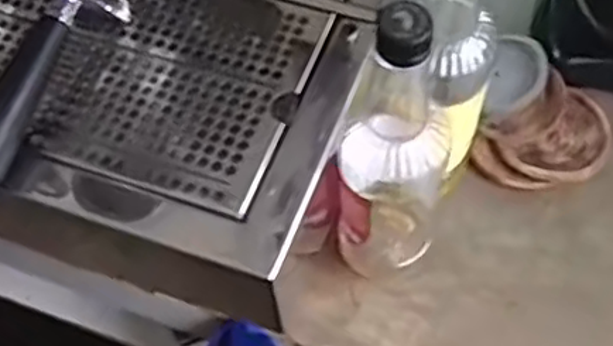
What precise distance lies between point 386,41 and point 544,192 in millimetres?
312

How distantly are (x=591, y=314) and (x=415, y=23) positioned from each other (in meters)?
0.324

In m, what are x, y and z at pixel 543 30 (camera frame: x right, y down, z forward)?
(0.218, -0.131, 0.729)

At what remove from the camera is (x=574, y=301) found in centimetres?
61.8

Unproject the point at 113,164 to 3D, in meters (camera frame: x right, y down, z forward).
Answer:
(-0.152, -0.007, 0.628)

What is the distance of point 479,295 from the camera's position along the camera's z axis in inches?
24.61

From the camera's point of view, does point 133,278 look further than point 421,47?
Yes

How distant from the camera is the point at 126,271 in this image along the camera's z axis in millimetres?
630

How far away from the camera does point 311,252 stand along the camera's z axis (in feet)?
2.077

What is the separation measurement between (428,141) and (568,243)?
0.226 metres

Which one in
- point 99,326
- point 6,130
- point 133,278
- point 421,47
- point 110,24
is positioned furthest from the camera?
point 99,326

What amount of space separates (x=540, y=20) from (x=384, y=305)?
12.20 inches

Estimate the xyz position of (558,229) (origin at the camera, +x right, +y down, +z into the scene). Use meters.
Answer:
(0.209, 0.047, 0.651)

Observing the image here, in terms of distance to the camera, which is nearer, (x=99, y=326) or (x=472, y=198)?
(x=472, y=198)

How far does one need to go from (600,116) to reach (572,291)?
0.534ft

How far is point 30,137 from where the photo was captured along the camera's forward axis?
20.66 inches

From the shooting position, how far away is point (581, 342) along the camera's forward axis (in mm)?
601

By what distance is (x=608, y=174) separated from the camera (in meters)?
0.672

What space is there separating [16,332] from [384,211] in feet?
3.460

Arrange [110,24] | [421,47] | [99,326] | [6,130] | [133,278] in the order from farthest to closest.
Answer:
[99,326]
[133,278]
[110,24]
[6,130]
[421,47]

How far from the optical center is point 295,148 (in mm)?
624

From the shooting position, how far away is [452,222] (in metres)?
0.654

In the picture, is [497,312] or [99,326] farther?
[99,326]
